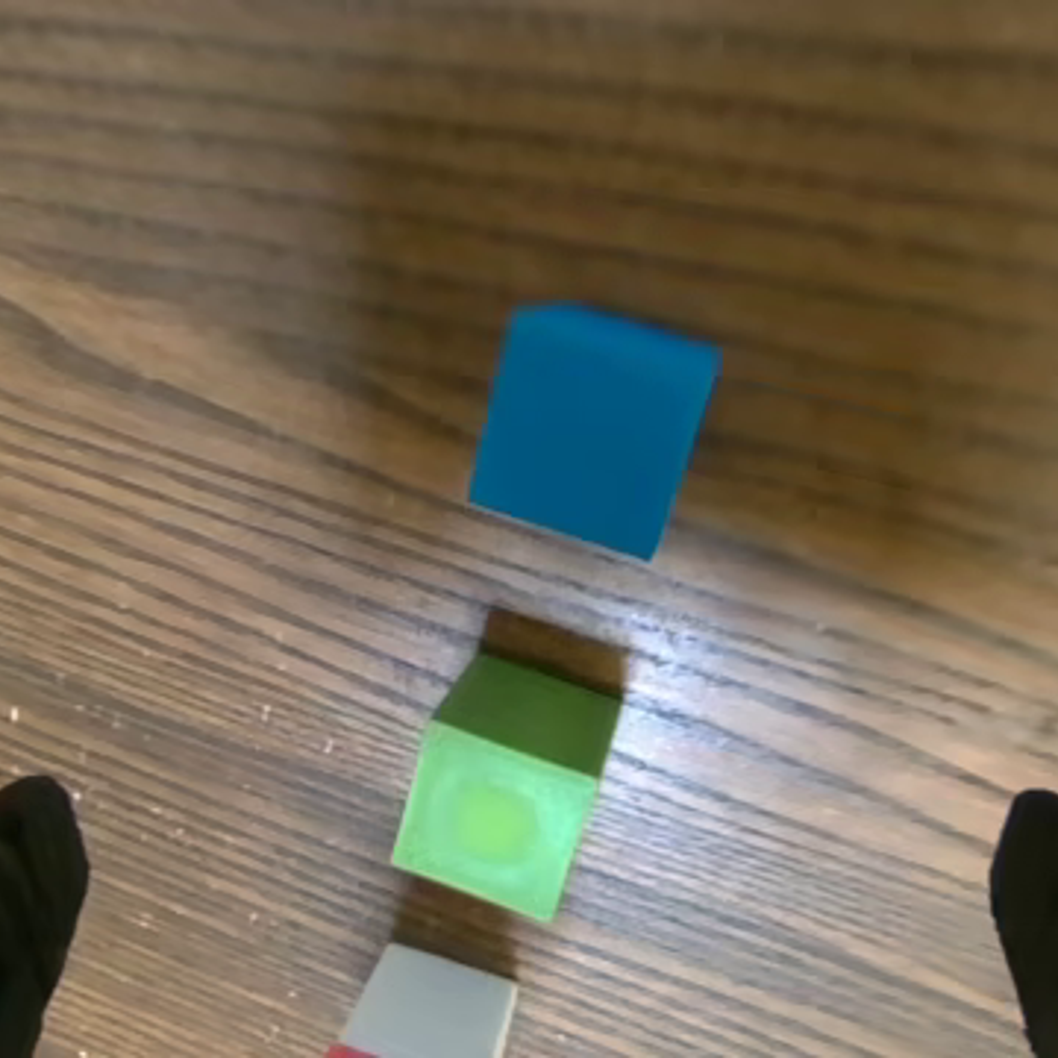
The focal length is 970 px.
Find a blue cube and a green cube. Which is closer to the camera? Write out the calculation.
Blue cube: at (603, 380), depth ≈ 11.9 cm
Green cube: at (518, 739), depth ≈ 14.0 cm
Depths: 11.9 < 14.0
Closer to the camera: blue cube
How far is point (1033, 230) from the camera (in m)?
0.130
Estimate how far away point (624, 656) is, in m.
0.155
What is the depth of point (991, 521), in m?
0.139
